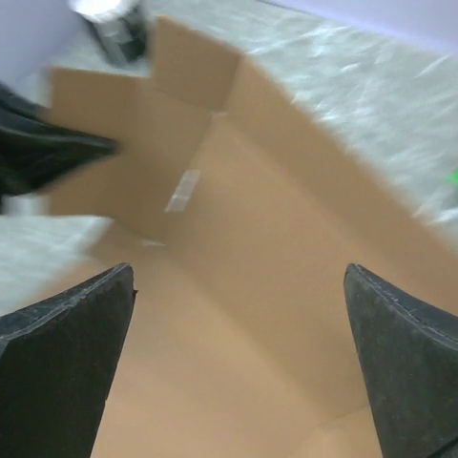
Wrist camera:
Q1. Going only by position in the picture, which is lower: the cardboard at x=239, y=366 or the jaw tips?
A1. The cardboard at x=239, y=366 is lower in the picture.

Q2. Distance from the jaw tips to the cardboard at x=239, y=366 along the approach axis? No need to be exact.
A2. Estimated 0.06 m.

